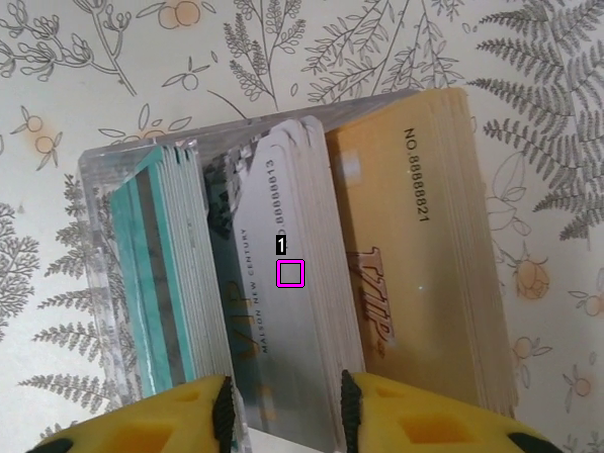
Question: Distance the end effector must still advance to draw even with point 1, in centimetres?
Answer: Approx. 2.7 cm.

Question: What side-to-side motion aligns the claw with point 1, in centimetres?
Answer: Right: 0.1 cm.

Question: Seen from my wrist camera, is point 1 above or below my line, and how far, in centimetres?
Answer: Up: 1.7 cm.

